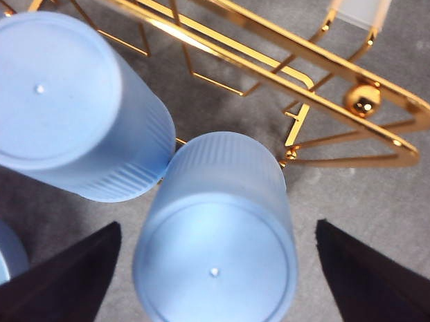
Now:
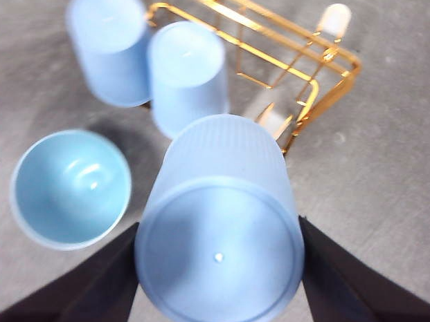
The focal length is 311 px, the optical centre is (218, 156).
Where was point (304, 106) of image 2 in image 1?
[295, 121]
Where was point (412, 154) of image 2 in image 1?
out of view
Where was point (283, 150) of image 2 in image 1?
hidden
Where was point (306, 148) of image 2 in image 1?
[298, 185]
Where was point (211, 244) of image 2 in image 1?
moved
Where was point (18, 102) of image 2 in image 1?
out of view
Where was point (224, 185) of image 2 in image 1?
moved
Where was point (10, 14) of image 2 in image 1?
out of view
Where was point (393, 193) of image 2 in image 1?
[423, 245]
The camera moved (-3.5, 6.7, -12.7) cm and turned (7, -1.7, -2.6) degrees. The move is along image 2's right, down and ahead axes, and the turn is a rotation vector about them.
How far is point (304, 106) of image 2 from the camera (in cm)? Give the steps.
Match in image 1: (295, 121)
Lens distortion: small
Without the rotation = (295, 121) rotated by (-7, 1.7, 2.6) degrees = (305, 163)
Shift in y = 163 - 106 = 57 px
Pixels from centre = 163 - 156 = 7 px
Depth = (focal length × move down - pixels from centre × move ahead) / shift = (311 × 6.7 - 7 × (-12.7)) / 57 = (2083.7 - (-88.9)) / 57 = 2172.6 / 57 = 38.1 cm
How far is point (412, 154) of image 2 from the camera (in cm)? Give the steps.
Match in image 1: out of view, so can't triangulate
Depth by eye ≈ 37.1 cm
